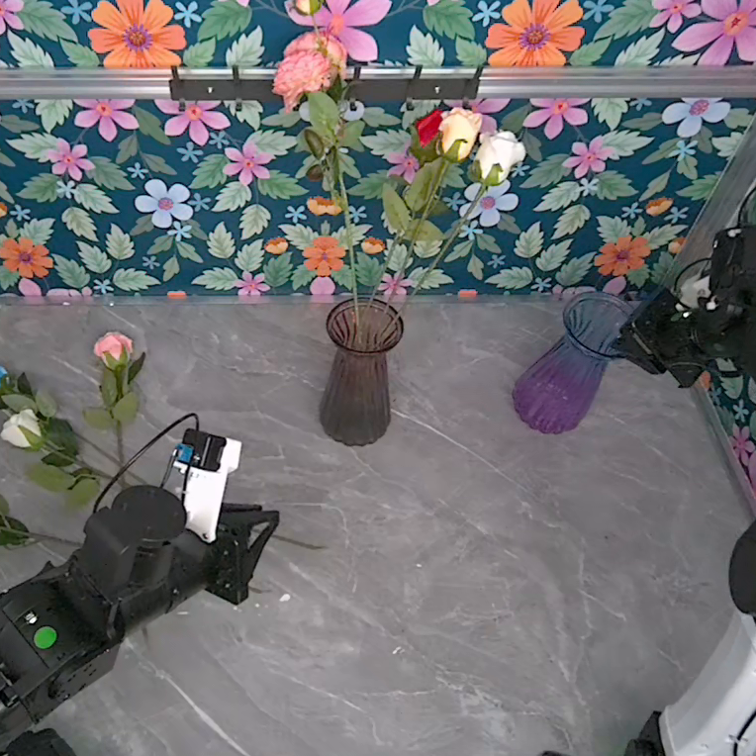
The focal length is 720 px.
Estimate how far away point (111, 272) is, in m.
1.212
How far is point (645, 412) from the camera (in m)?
1.084
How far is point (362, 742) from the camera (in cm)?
80.4
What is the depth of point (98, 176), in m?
1.078
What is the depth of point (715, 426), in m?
1.123
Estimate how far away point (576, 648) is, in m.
0.869
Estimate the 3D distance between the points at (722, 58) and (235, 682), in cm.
99.2
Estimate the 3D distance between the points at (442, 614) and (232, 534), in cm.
40.3
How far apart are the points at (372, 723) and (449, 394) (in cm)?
48.5
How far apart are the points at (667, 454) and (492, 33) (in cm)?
63.0
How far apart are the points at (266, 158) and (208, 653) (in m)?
0.675
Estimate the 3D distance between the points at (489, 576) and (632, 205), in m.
0.618
